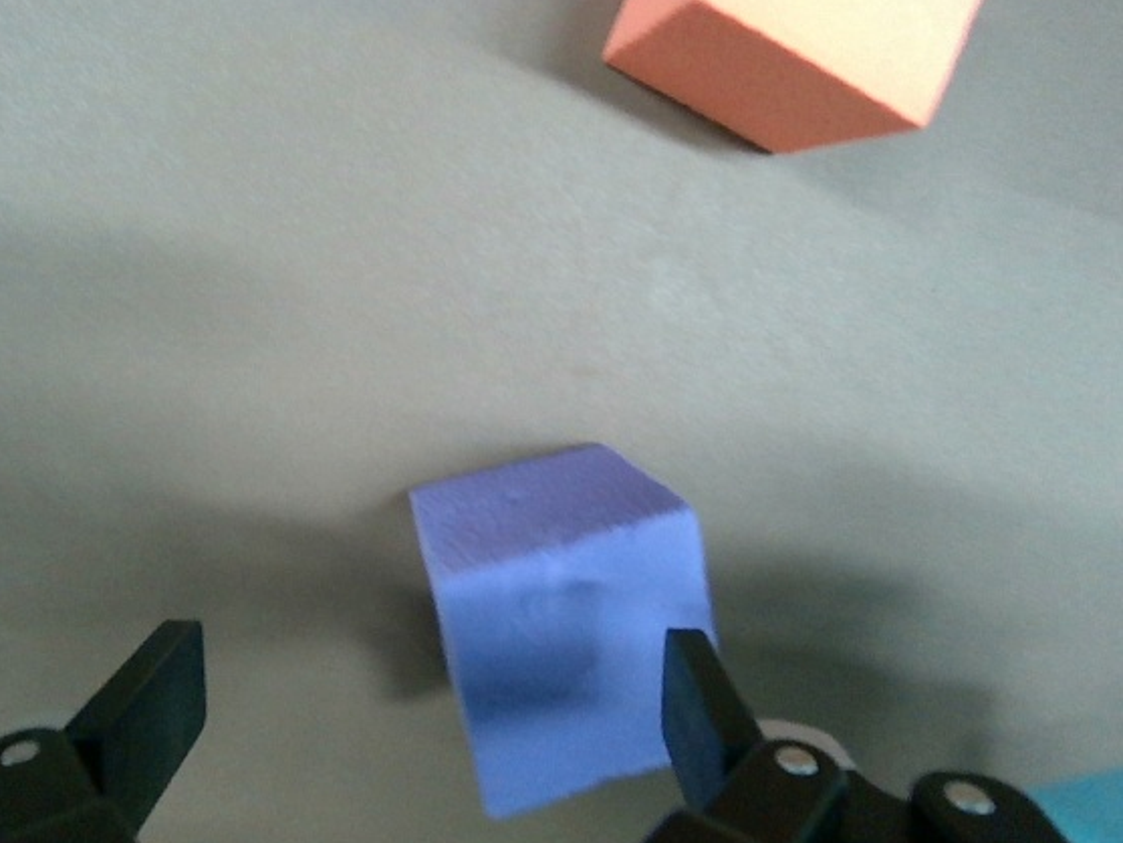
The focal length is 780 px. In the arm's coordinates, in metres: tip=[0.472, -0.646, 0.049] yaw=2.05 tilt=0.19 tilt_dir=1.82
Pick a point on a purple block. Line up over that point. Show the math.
Purple block: at (561, 646)
Spot straight below the gripper: (408, 566)
Error right in the picture ≈ 0.026 m
Error up in the picture ≈ 0.006 m, after correcting for the viewing angle (in raw pixels, the point is below the landing spot)
Picture right, in the arm's axes = (cos(yaw), sin(yaw)) = (cos(2.05), sin(2.05)) = (-0.461, 0.887)
Picture up, in the arm's axes = (-sin(yaw), cos(yaw)) = (-0.887, -0.461)
Move = error right × picture right + error up × picture up = 0.026 × (-0.461, 0.887) + 0.006 × (-0.887, -0.461) = (-0.017, 0.020) m
Target = tip + move = (0.472, -0.646) + (-0.017, 0.020) = (0.455, -0.626) m
Distance to move = √((-0.017)² + 0.020²) = 0.026 m
Lined up already (within 0.02 m)? 0.026 ≥ 0.02, so no
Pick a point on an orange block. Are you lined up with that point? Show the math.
Orange block: at (821, 1)
Spot straight below the gripper: (408, 566)
Error right in the picture ≈ 0.083 m
Error up in the picture ≈ 0.135 m
Picture right, in the arm's axes = (cos(yaw), sin(yaw)) = (cos(2.05), sin(2.05)) = (-0.461, 0.887)
Picture up, in the arm's axes = (-sin(yaw), cos(yaw)) = (-0.887, -0.461)
Move = error right × picture right + error up × picture up = 0.083 × (-0.461, 0.887) + 0.135 × (-0.887, -0.461) = (-0.158, 0.011) m
Target = tip + move = (0.472, -0.646) + (-0.158, 0.011) = (0.314, -0.635) m
Distance to move = √((-0.158)² + 0.011²) = 0.158 m
Lined up (within 0.02 m)? 0.158 ≥ 0.02, so no
